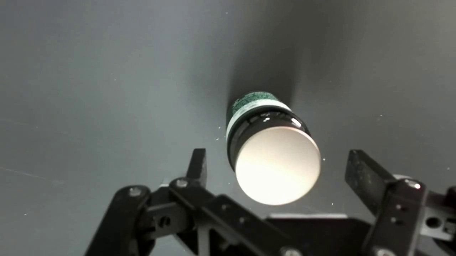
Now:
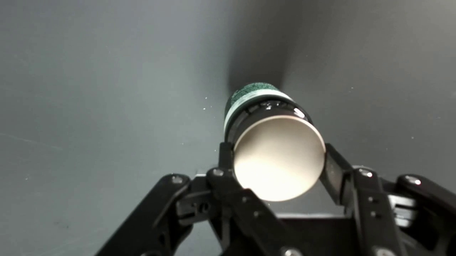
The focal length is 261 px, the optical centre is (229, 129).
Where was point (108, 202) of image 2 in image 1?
hidden
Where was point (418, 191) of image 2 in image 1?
on the gripper
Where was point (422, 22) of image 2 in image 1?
out of view
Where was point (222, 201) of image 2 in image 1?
on the gripper
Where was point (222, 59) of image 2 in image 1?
[225, 74]
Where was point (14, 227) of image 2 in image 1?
out of view
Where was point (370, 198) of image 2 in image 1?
on the gripper
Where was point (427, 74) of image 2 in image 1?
out of view
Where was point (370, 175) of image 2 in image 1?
on the gripper
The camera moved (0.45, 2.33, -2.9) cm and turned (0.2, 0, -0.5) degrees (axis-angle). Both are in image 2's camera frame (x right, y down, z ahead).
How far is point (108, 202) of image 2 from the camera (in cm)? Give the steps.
Match in image 1: hidden, so can't triangulate
Depth ≈ 34.6 cm
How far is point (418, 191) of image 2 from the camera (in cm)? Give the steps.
Match in image 1: it moves with the camera, so can't triangulate
Depth ≈ 10.9 cm
